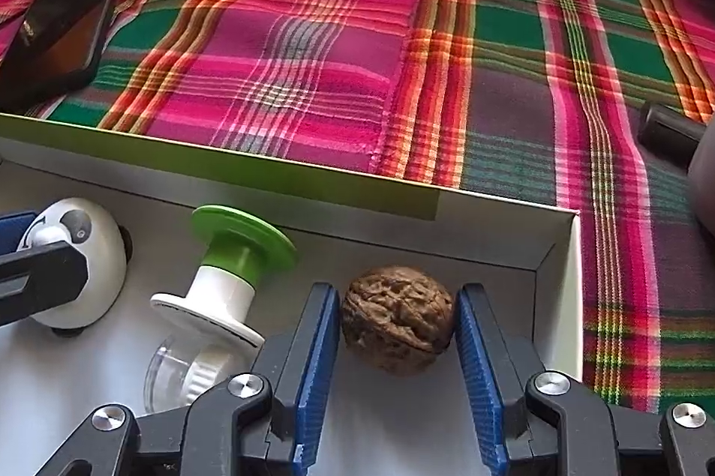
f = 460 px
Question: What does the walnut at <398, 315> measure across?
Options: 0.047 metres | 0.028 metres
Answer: 0.028 metres

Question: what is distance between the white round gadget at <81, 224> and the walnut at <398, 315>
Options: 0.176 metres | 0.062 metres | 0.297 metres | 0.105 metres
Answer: 0.105 metres

